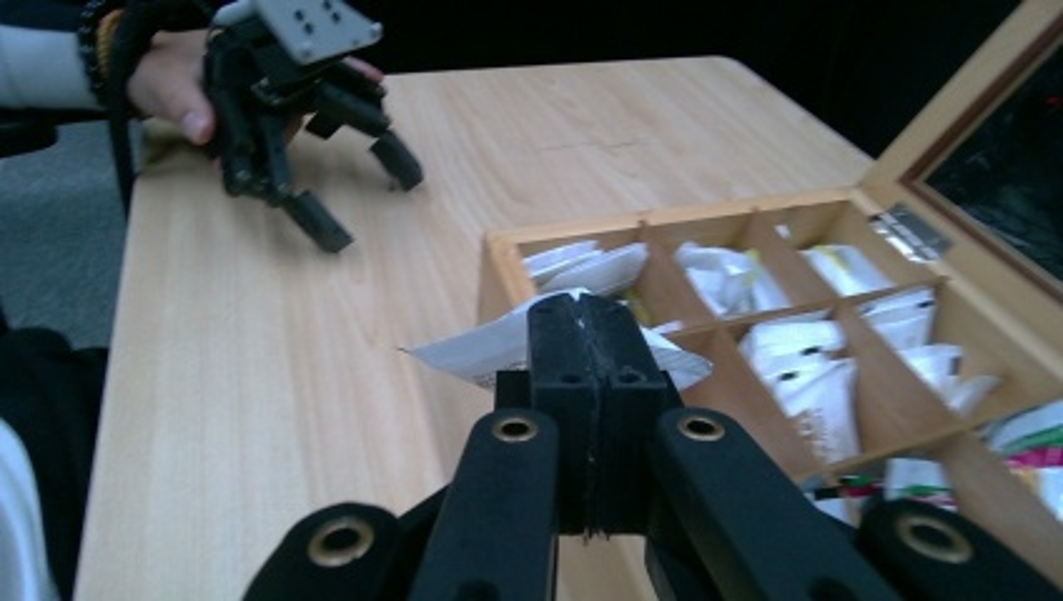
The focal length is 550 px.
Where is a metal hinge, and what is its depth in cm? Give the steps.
Location: (921, 244)
Edges: (884, 214), (937, 256)
Size in the image = √((937 − 884)² + (256 − 214)²) = 68 px
Real size ≈ 3.5 cm
Distance from the camera = focal length × real size ÷ size in the image = 550 × 3.5 ÷ 68 = 28.3 cm
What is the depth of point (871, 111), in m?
1.42
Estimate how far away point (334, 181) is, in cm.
39.4
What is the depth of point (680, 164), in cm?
46.1
